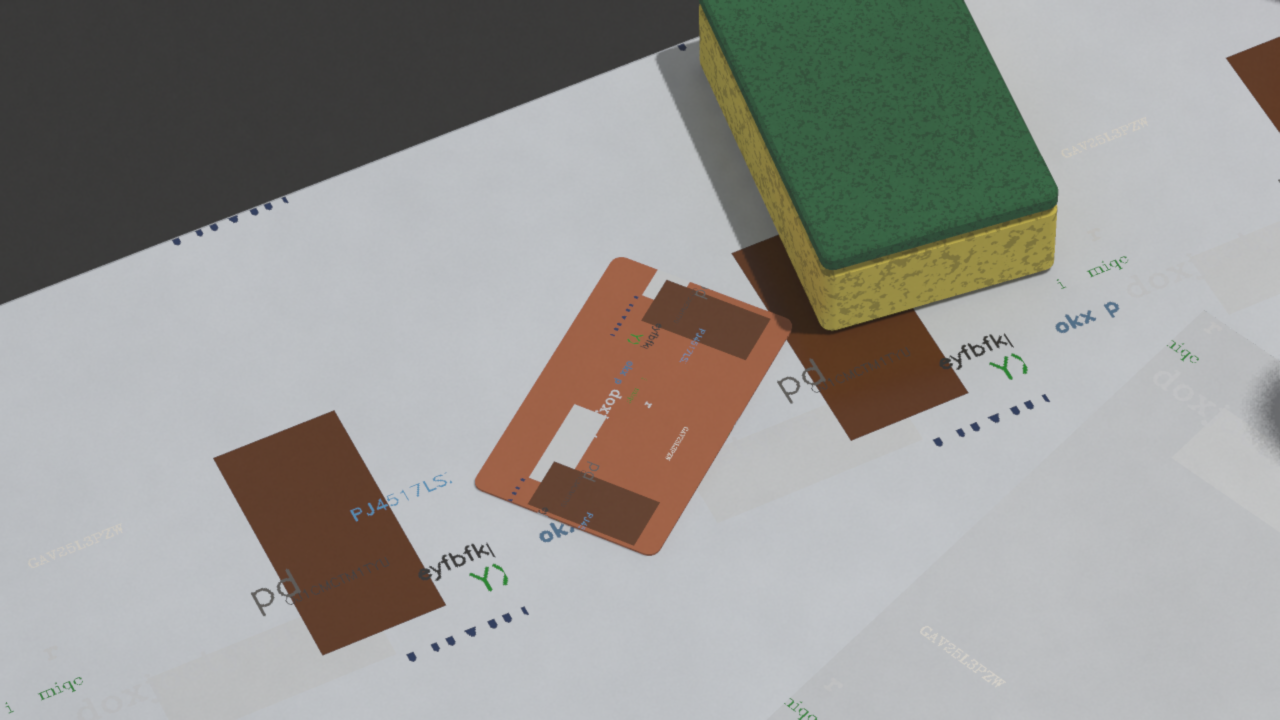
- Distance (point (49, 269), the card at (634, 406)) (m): 0.9
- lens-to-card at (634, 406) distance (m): 1.6
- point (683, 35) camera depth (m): 2.5
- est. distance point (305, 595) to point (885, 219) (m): 0.2
